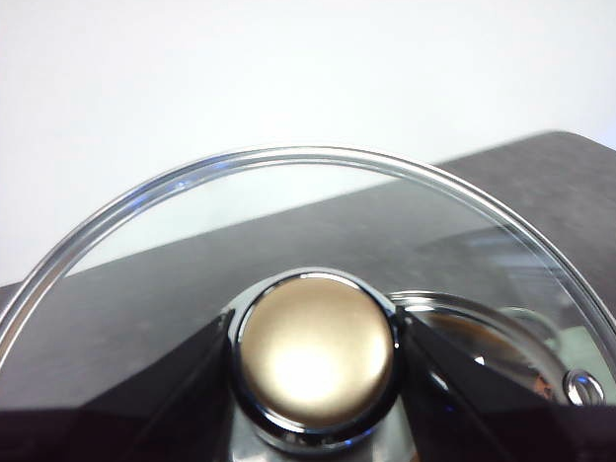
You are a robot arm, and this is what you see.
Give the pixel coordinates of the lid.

x=287, y=156

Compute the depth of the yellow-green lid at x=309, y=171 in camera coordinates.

I can't see the yellow-green lid here.

